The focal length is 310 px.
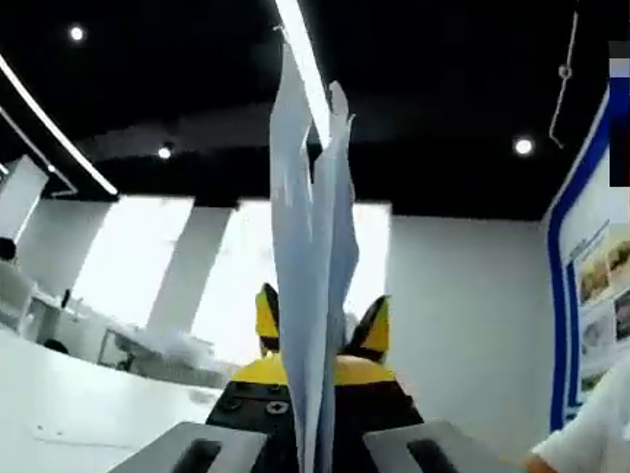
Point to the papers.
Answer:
[311,282]

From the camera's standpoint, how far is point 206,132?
2.91 meters

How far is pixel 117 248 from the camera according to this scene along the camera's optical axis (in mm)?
3652

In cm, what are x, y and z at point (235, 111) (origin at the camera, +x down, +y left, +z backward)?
(-114.9, 73.9, -262.5)

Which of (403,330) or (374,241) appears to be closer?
(403,330)

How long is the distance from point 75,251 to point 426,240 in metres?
5.01

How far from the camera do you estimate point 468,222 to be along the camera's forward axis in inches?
108.05

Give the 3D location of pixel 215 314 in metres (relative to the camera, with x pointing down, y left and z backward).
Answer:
(0.792, 0.986, -2.897)

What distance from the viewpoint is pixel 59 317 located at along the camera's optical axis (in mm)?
2233

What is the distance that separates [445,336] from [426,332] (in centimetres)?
17.0

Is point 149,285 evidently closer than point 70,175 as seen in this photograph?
Yes

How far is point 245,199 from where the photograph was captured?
141.25 inches

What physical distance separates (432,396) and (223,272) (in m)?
2.33

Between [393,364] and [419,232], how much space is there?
1244 mm

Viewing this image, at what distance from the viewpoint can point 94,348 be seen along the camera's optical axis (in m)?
2.62

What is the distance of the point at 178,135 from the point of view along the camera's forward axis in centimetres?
299.7

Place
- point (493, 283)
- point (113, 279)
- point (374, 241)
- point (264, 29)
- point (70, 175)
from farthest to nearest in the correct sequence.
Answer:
1. point (70, 175)
2. point (113, 279)
3. point (374, 241)
4. point (493, 283)
5. point (264, 29)

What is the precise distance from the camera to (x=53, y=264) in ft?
12.57
